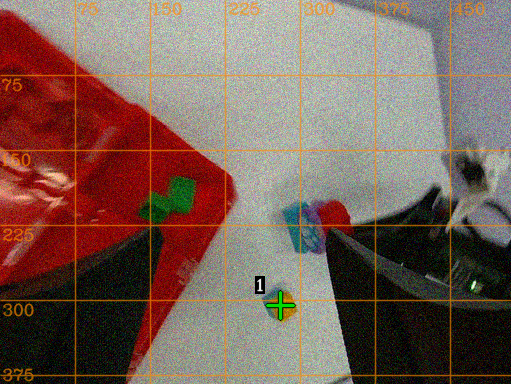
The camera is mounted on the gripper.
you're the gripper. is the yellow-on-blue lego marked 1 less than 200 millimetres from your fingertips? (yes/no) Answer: No.
